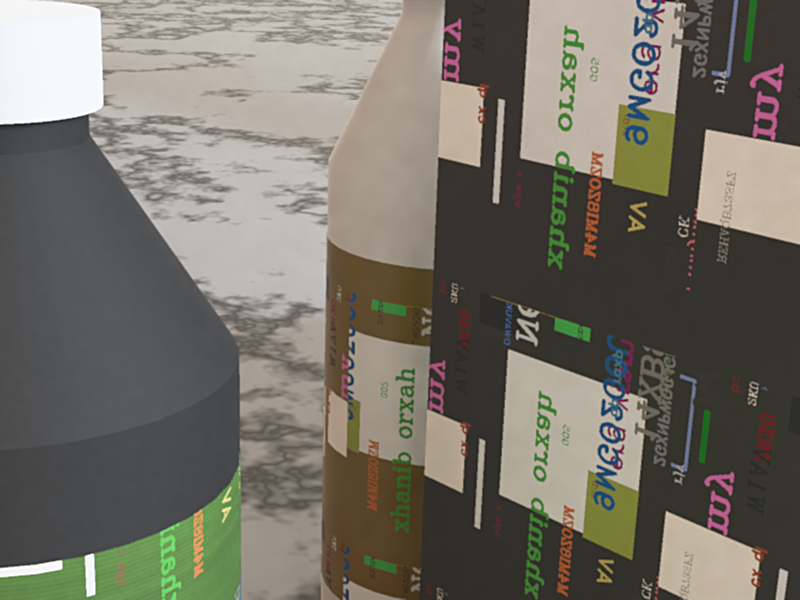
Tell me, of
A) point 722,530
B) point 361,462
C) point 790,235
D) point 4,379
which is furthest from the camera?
point 361,462

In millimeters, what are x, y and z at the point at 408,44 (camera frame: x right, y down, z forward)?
(2, -56, 294)

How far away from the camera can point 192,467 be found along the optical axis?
186mm

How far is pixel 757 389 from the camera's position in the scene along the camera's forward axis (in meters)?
0.218

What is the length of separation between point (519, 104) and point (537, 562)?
89 millimetres

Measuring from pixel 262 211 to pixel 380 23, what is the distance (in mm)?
989

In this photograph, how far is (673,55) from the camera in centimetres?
21.7

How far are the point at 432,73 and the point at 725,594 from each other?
126 millimetres

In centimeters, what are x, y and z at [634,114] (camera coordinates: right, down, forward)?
(4.0, -3.1, 22.5)

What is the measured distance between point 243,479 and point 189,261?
0.816ft

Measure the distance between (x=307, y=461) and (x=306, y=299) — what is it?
174 millimetres

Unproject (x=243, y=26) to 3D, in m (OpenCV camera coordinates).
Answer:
(-0.189, -0.331, 1.615)

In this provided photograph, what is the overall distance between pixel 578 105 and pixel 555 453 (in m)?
0.066

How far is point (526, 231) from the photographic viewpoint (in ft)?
0.813

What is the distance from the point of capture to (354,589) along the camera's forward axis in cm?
32.4

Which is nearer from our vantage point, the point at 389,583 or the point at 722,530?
the point at 722,530

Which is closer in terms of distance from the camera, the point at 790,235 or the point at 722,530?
the point at 790,235

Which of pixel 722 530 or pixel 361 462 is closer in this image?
pixel 722 530

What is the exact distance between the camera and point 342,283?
1.004 ft

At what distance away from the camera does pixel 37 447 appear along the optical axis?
0.169 meters

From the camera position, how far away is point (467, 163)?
0.838ft

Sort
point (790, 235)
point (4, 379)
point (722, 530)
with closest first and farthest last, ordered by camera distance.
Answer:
point (4, 379) → point (790, 235) → point (722, 530)

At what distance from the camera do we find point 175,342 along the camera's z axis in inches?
7.30
